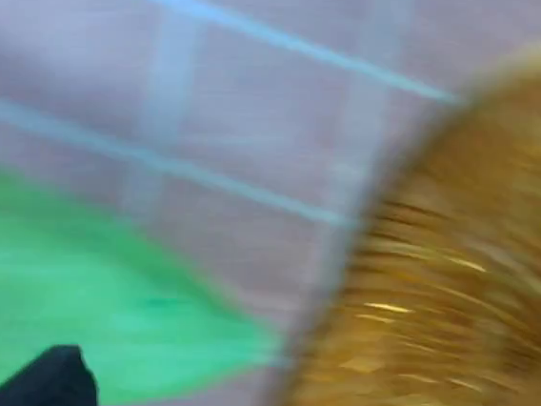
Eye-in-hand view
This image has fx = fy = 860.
[request] Tell me how much more distant the spot at pixel column 23, row 25 is than the spot at pixel column 70, row 370.
[reply] Around 4.0 inches.
[request] What's the spatial distance between the spot at pixel column 23, row 25 and the spot at pixel column 279, row 175?
[reply] Around 2.8 inches.
[request] The spot at pixel column 424, row 298 and the spot at pixel column 280, row 99: distance?
[reply] Around 2.5 inches.
[request] Report the depth value at the spot at pixel column 279, row 175.
[reply] Around 8.6 inches.
[request] Tell me the distance from the viewpoint to the spot at pixel column 424, row 298.
[reply] Around 8.6 inches.
[request] How far is the spot at pixel column 446, row 155 to the spot at pixel column 448, row 240?
[reply] Around 0.9 inches.
